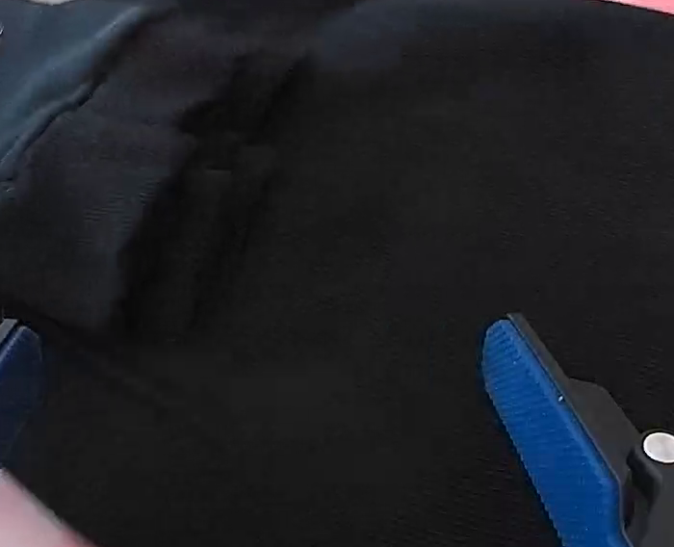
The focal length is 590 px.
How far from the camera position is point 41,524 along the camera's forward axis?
0.17 meters

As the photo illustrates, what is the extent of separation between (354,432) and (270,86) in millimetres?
146

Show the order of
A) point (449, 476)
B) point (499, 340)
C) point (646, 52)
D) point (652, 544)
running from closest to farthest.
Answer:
point (652, 544) < point (499, 340) < point (449, 476) < point (646, 52)

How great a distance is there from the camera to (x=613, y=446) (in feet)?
0.26

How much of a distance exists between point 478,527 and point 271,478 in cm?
5.5

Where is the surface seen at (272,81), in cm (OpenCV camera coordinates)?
(-2.6, -7.8, 23.5)

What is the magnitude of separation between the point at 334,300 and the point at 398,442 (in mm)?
49

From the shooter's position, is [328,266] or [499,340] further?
[328,266]

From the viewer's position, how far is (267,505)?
0.15 m

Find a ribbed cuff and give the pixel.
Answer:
[118,203]

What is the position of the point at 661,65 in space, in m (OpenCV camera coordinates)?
(0.128, -0.074, 0.197)

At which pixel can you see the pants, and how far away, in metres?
(454,252), 0.180 metres

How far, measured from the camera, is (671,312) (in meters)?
0.15

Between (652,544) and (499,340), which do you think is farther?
(499,340)

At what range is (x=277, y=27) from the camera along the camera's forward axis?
0.26 meters

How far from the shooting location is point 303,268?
7.49 inches

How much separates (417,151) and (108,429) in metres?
0.14

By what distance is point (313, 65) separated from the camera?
0.23 meters

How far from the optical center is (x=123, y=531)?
0.516 feet
